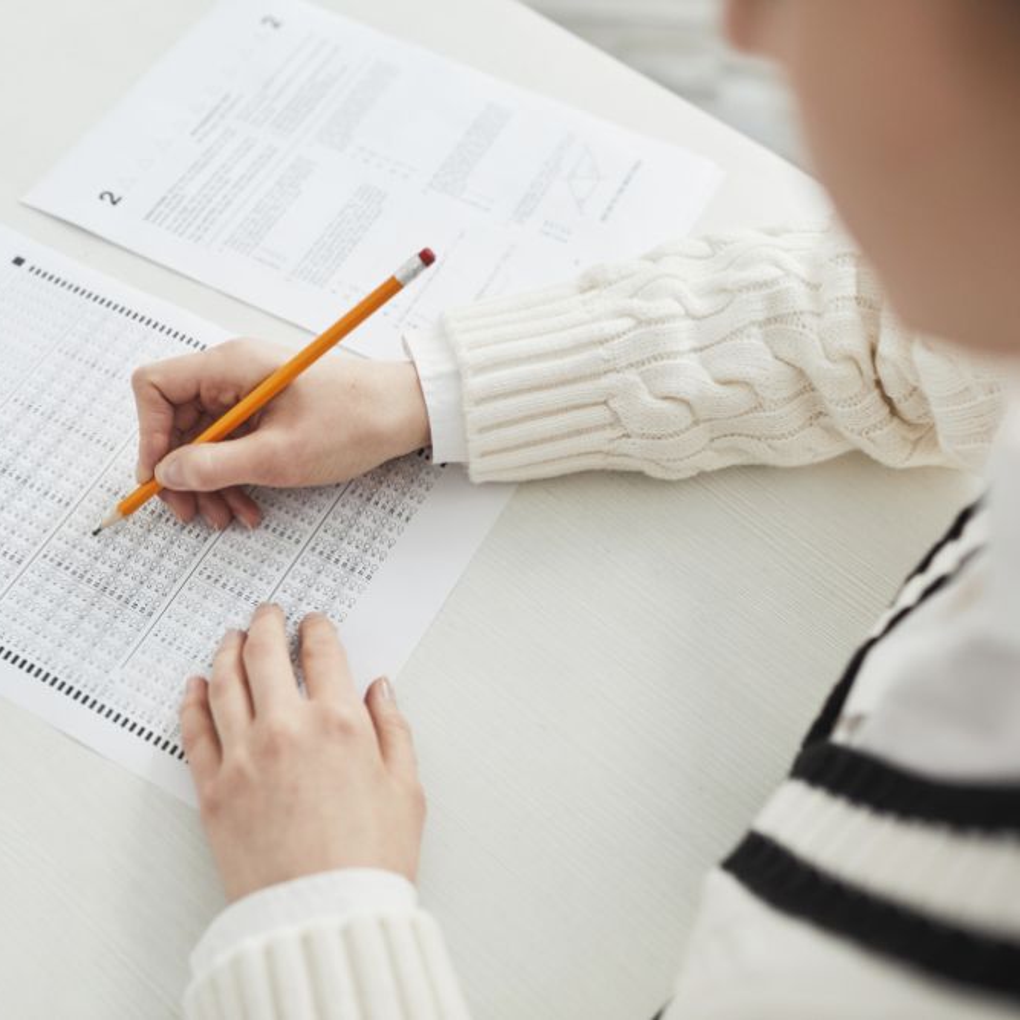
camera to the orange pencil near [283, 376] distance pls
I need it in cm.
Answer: The orange pencil near [283, 376] is at a depth of 56 centimeters.
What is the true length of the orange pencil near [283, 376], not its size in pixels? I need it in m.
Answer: The physical length of the orange pencil near [283, 376] comes to roughly 0.17 meters.
